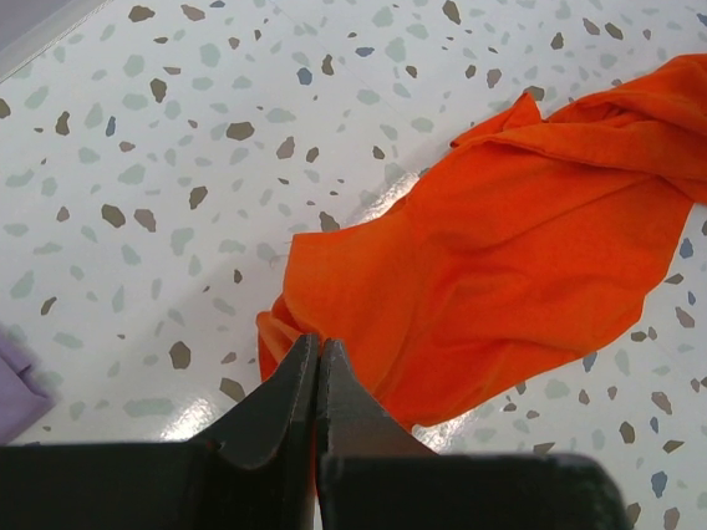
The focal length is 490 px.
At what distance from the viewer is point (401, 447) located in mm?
74

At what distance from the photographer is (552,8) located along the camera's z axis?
44.5cm

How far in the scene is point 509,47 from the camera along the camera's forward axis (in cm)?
42.8

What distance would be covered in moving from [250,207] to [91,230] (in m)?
0.113

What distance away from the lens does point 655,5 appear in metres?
0.463

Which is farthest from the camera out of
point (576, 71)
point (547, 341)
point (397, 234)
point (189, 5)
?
point (576, 71)

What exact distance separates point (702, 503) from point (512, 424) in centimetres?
15.8

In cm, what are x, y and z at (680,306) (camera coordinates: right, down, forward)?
(26.8, 3.4, 39.6)

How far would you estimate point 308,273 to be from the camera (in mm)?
289

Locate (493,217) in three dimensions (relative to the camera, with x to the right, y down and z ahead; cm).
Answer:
(10.1, -3.5, 35.1)

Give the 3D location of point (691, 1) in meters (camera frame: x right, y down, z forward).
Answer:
(0.328, -0.255, 0.471)

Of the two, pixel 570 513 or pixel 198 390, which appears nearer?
pixel 570 513

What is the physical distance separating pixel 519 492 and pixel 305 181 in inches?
13.89

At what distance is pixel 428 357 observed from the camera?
1.077 feet

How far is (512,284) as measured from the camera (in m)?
0.346

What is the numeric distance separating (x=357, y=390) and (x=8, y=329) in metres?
0.319

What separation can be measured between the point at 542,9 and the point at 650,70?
115 mm

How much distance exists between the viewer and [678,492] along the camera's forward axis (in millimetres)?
362

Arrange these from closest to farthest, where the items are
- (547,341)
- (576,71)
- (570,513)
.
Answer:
(570,513)
(547,341)
(576,71)

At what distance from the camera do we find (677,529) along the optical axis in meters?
0.355

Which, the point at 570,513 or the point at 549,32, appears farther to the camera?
the point at 549,32

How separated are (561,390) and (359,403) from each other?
0.322 meters
